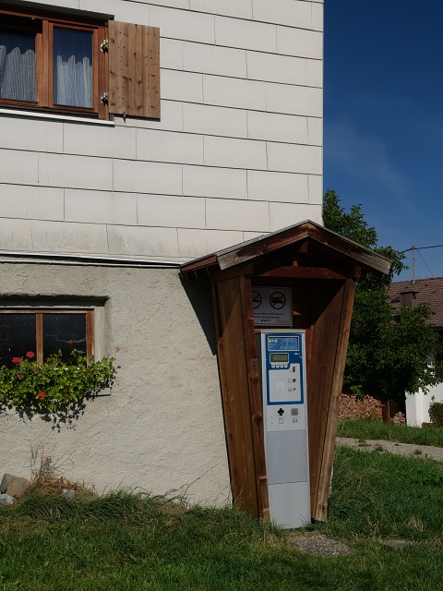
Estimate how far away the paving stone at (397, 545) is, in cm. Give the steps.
Endpoints: (381, 543), (412, 544)
Real size ≈ 28.7 cm
Size in the image = √((412 − 381)² + (544 − 543)²) = 31 px
Focal length ≈ 760 px
Distance from the camera = focal length × real size ÷ size in the image = 760 × 28.7 ÷ 31 = 703.6 cm
